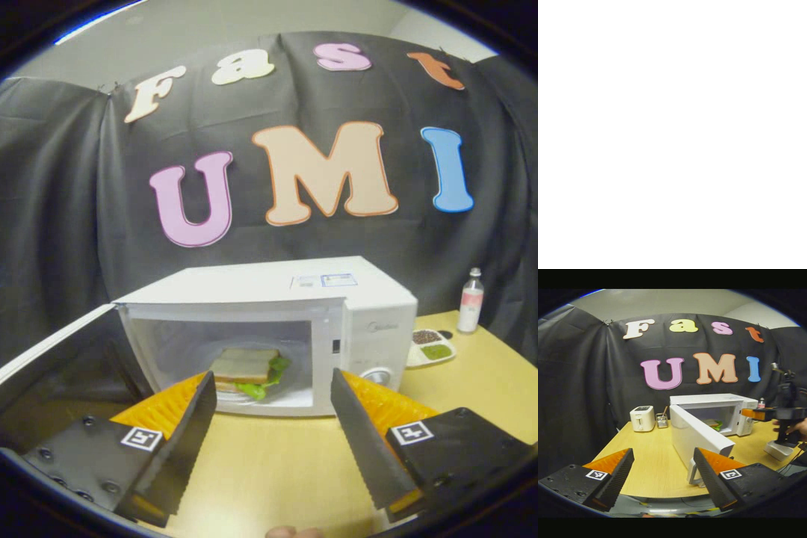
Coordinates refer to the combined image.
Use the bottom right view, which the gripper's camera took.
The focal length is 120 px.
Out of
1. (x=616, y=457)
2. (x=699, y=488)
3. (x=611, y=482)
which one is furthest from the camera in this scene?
(x=699, y=488)

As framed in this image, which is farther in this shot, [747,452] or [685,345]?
[685,345]

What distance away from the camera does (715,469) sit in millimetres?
93

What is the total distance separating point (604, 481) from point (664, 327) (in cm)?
98.7

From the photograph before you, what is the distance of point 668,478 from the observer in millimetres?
318

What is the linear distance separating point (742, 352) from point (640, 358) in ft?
2.718

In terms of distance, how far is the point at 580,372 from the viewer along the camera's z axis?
0.558 metres

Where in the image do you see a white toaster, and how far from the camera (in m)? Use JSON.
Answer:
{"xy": [642, 418], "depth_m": 0.666}

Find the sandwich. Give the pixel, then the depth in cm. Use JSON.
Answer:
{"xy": [714, 422], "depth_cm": 57.0}

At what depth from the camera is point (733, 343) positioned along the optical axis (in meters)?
0.776

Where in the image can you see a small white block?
(778,450)

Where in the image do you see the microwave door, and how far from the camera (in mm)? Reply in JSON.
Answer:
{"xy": [699, 437], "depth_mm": 229}

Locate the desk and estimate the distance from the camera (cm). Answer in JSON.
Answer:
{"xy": [652, 455], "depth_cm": 45.9}

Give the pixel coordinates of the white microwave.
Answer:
[720,409]

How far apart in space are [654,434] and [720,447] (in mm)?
561

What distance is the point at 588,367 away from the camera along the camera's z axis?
619 millimetres

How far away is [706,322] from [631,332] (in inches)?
24.06

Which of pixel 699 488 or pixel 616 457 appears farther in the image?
pixel 699 488

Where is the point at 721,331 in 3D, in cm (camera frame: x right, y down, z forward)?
(41.4, -67.1, 75.5)

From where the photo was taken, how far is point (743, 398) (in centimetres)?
51.7

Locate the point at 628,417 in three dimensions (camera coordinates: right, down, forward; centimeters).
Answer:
(-35.3, 12.6, 89.1)

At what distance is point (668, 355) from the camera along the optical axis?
794 mm

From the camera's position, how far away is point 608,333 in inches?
28.17
